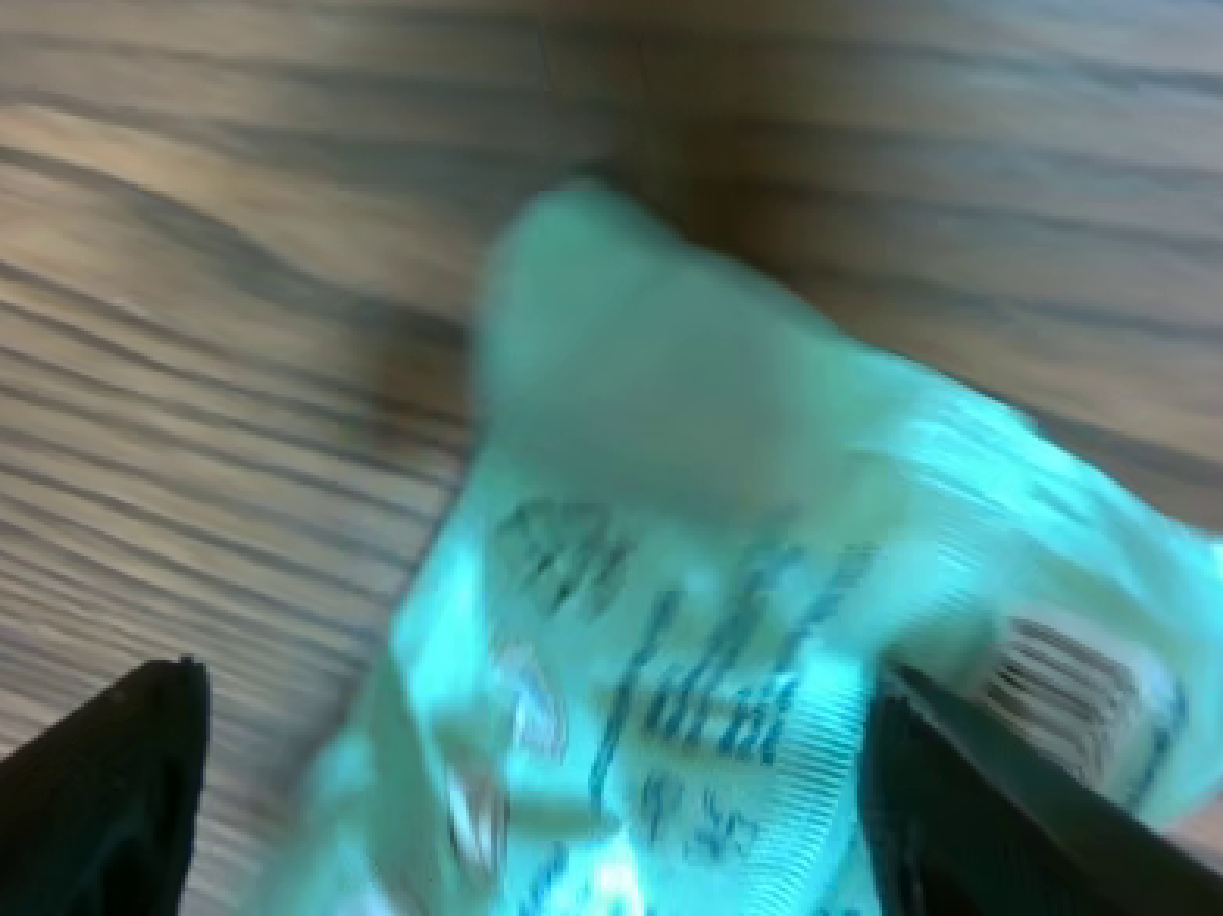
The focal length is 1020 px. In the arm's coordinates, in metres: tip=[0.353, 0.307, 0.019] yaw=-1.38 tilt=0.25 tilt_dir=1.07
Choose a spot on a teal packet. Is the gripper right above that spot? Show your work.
Teal packet: pixel (764, 514)
Spot straight below the gripper: (554, 638)
Error right in the picture ~ 0.021 m
Error up in the picture ~ 0.015 m
Picture right, in the arm's axes = (cos(yaw), sin(yaw)) = (cos(-1.38), sin(-1.38)) = (0.190, -0.982)
Picture up, in the arm's axes = (-sin(yaw), cos(yaw)) = (0.982, 0.190)
Move = error right * picture right + error up * picture up = 0.021 * (0.190, -0.982) + 0.015 * (0.982, 0.190) = (0.019, -0.018) m
New position = tip + move = (0.353, 0.307) + (0.019, -0.018) = (0.372, 0.289) m
Distance to move = sqrt(0.019**2 + (-0.018)**2) = 0.026 m
Lined up (within 0.02 m)? 0.026 >= 0.02, so no
